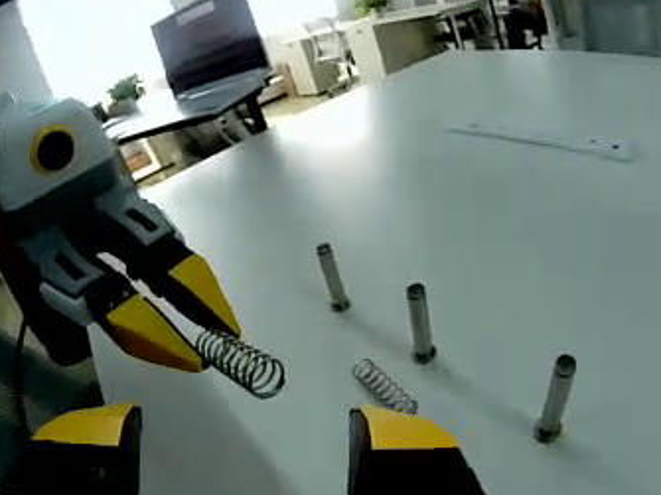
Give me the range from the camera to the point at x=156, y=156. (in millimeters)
About 3631 mm
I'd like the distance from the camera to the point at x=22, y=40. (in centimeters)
About 290 cm
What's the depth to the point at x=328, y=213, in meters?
About 0.49 m
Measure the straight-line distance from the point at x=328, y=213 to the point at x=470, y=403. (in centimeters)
About 30 cm
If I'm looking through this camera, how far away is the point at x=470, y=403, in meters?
About 0.23 m
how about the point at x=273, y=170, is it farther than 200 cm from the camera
No
